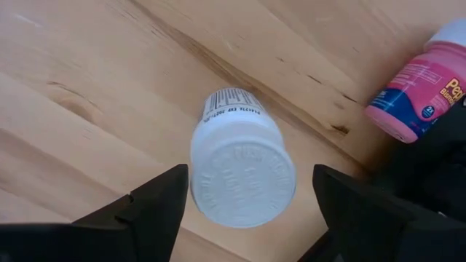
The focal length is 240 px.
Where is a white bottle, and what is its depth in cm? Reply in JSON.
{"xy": [243, 180], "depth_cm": 9.1}
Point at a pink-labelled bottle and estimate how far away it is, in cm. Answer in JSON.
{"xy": [424, 90], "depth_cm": 14.8}
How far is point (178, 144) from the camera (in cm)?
18.5
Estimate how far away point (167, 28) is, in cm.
15.8
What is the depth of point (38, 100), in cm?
16.9
